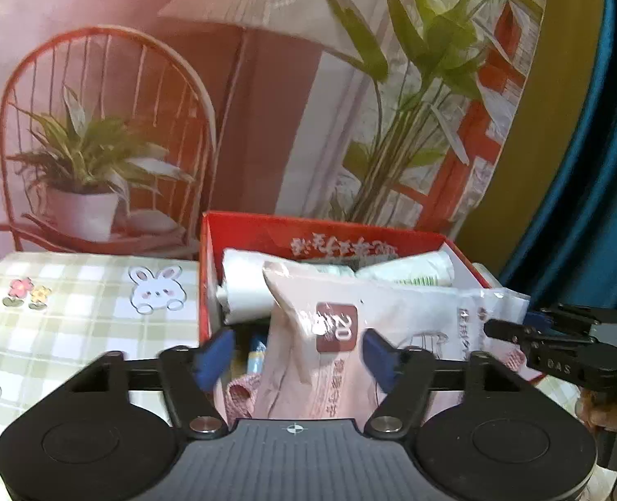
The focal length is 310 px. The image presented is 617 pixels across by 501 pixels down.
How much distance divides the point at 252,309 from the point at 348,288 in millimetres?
94

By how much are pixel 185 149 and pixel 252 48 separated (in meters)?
0.166

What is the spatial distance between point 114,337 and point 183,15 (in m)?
0.385

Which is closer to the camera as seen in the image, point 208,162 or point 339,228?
point 339,228

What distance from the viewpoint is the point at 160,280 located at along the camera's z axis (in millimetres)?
355

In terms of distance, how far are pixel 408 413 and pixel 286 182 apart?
1.428 ft

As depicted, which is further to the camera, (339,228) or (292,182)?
(292,182)

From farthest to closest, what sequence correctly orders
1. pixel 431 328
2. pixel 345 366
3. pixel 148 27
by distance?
pixel 148 27
pixel 431 328
pixel 345 366

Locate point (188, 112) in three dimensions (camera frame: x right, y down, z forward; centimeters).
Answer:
(-15.5, -18.3, 35.0)

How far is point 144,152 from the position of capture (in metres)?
0.363

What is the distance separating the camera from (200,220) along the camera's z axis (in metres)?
0.462

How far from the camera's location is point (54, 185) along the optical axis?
34.5 centimetres

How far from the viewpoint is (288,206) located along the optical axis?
499mm

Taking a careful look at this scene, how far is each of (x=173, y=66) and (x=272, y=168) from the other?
0.689 ft

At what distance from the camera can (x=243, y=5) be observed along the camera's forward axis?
27.7 centimetres

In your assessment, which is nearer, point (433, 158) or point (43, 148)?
point (43, 148)

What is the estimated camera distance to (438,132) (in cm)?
45.9

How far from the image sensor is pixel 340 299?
6.92 inches

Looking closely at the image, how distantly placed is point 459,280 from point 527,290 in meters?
0.537

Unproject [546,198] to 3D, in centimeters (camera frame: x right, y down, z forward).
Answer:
(59.8, -13.3, 58.2)

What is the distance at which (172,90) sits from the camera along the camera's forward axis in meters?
0.325

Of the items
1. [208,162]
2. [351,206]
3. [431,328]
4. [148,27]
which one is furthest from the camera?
[351,206]

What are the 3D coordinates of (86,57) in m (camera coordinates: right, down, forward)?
(-0.287, -0.259, 0.258)
